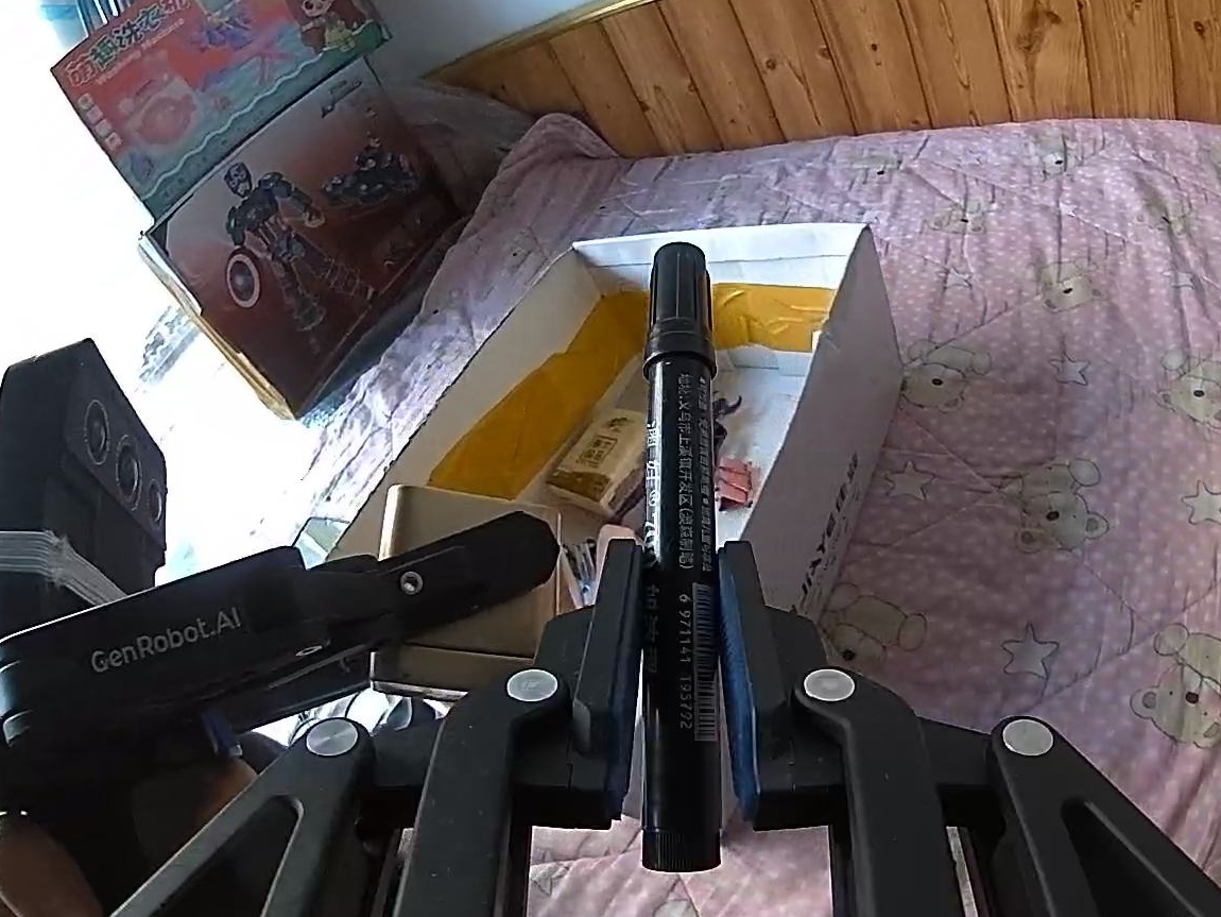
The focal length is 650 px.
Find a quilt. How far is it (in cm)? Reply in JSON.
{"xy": [1155, 627], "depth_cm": 23.4}
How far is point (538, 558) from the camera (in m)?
0.16
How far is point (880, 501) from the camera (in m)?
0.36
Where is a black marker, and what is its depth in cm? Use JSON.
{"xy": [677, 521], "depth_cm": 12.0}
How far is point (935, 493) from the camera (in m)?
0.34
